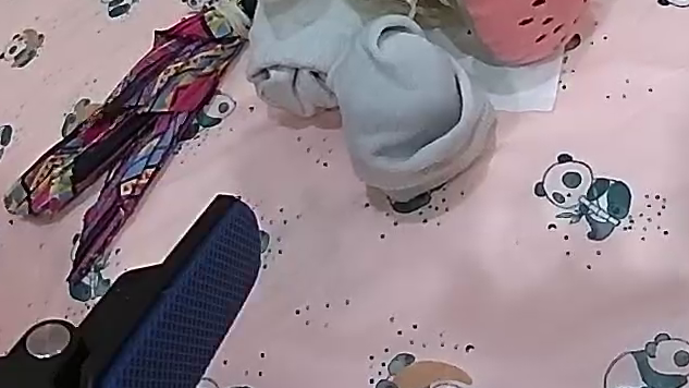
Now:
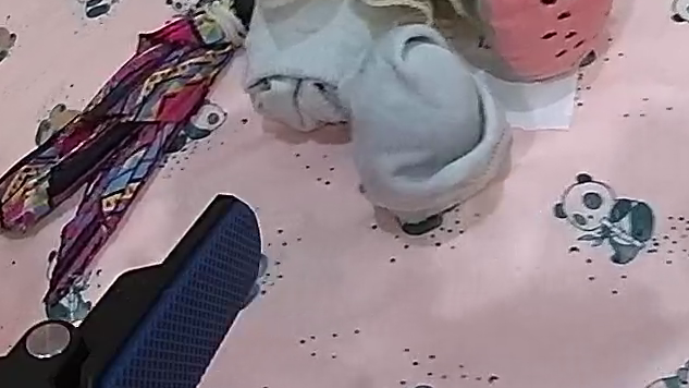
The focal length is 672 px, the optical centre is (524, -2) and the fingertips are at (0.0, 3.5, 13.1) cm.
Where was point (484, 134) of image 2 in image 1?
[461, 116]
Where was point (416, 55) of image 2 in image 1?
[391, 43]
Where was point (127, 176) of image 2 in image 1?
[144, 162]
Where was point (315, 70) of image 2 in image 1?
[309, 59]
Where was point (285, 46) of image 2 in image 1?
[284, 37]
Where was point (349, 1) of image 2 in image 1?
out of view
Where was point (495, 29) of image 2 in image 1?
[474, 17]
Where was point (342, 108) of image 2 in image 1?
[334, 95]
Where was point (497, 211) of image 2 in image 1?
[481, 190]
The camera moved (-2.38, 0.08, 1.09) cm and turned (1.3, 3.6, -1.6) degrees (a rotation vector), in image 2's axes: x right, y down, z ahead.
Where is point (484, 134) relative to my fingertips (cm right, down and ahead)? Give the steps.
Same point in image 1: (461, 116)
Lens distortion: small
Without the rotation = (461, 116) rotated by (-1.3, -3.6, 1.6) degrees = (414, 130)
Disparity in x = 414 - 484 = -70 px
Pixels from centre = 414 - 524 = -110 px
Depth = (focal length * move right - pixels from centre * move ahead) / disparity = (672 * (-2.38) - (-110) * 1.09) / (-70) = (-1599.36 - (-119.9)) / (-70) = -1479.46 / (-70) = 21.1 cm
Right of the camera = (x - centre x) * depth / focal length = (484 - 524) * 21.1 / 672 = -1.3 cm
Down from the camera = (y - centre y) * depth / focal length = (134 - (-2)) * 21.1 / 672 = 4.3 cm
From the fingertips = (right, down, depth) - fingertips = (-1.3, 4.3, 21.1) - (0.0, 3.5, 13.1) = (-1.3, 0.8, 8.0) cm
If I closed now, would that point be between the fingertips? no
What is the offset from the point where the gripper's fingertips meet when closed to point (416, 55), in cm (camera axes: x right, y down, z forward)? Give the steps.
Same point in image 1: (391, 43)
Lens distortion: small
Without the rotation = (391, 43) rotated by (-1.3, -3.6, 1.6) degrees = (345, 55)
Disparity in x = 345 - 416 = -71 px
Pixels from centre = 345 - 524 = -179 px
Depth = (focal length * move right - pixels from centre * move ahead) / disparity = (672 * (-2.38) - (-179) * 1.09) / (-71) = (-1599.36 - (-195.11)) / (-71) = -1404.25 / (-71) = 19.8 cm
Right of the camera = (x - centre x) * depth / focal length = (416 - 524) * 19.8 / 672 = -3.2 cm
Down from the camera = (y - centre y) * depth / focal length = (55 - (-2)) * 19.8 / 672 = 1.7 cm
From the fingertips = (right, down, depth) - fingertips = (-3.2, 1.7, 19.8) - (0.0, 3.5, 13.1) = (-3.2, -1.8, 6.7) cm
If I closed now, would that point be between the fingertips? no
